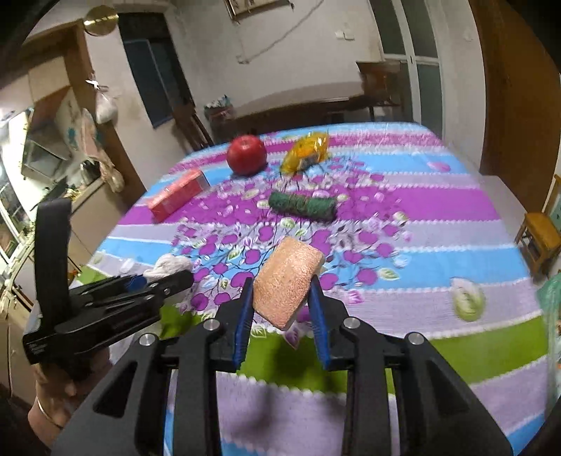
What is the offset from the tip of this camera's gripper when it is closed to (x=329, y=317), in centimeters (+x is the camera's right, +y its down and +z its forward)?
(1.8, -0.1, -4.6)

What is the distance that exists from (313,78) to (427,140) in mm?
1814

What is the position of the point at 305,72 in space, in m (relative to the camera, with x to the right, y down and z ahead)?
(0.220, -1.526, 1.637)

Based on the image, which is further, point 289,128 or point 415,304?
point 289,128

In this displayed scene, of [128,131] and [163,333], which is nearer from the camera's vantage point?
[163,333]

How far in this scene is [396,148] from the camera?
0.360m

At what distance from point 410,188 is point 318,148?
6.95 inches

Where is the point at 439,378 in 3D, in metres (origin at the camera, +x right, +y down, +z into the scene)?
(0.050, 0.047, 0.043)

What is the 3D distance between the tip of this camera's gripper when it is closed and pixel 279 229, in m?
0.145

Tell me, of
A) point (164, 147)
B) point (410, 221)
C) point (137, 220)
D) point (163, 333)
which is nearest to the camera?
point (163, 333)

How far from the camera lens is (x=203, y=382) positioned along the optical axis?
0.156ft

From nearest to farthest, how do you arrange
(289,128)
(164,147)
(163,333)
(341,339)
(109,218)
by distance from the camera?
(341,339) → (163,333) → (289,128) → (109,218) → (164,147)

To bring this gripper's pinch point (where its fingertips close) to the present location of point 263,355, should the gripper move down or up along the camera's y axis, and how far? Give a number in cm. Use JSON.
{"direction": "down", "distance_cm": 6.4}

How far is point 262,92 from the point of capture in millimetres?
1863

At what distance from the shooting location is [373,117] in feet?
5.384

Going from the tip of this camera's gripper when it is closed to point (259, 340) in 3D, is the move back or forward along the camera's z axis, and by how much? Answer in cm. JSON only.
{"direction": "forward", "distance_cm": 3.8}

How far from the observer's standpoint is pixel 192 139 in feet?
5.376

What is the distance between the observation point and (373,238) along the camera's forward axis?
217 mm

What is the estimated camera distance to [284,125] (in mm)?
1030

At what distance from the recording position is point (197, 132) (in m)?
1.703

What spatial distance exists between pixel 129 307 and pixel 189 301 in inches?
4.18

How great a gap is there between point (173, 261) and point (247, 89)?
2.265 m

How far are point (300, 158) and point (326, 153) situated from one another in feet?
0.207

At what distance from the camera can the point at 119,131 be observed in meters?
1.041

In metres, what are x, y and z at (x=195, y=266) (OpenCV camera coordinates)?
(-0.111, 0.044, 0.258)

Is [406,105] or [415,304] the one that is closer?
[415,304]

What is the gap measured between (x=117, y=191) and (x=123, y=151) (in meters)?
0.292
